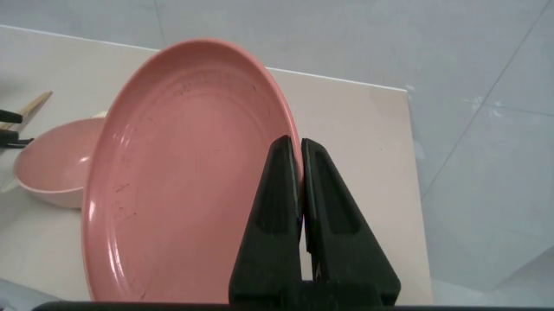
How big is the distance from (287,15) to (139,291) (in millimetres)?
583

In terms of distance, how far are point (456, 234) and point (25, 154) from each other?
3.727ft

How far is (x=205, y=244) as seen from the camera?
0.159 m

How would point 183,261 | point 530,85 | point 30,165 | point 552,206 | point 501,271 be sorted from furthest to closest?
point 501,271 > point 552,206 > point 530,85 > point 30,165 > point 183,261

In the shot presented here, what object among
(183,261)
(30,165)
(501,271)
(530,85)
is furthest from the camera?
(501,271)

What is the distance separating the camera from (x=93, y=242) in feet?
0.616

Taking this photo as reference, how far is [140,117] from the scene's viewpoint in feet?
0.633

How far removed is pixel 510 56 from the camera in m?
0.549

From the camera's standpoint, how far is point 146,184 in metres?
0.190

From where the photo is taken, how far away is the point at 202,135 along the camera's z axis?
17.1cm

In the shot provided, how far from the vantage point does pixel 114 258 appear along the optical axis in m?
0.185

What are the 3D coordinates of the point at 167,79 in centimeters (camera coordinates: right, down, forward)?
(-6.9, -4.8, 18.0)

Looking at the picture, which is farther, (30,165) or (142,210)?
(30,165)

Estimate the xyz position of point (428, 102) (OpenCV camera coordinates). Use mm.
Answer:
(355, -119, 656)

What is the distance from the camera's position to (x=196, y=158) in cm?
17.2

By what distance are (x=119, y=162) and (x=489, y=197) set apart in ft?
3.109

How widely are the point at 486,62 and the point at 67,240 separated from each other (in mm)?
786

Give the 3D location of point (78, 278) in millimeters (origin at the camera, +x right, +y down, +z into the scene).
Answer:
(-232, 148, 330)

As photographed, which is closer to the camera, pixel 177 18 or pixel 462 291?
pixel 177 18

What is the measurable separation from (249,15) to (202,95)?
0.524 metres

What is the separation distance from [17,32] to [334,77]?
91.6 cm

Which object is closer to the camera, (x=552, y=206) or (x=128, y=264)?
(x=128, y=264)

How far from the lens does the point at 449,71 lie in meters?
0.596
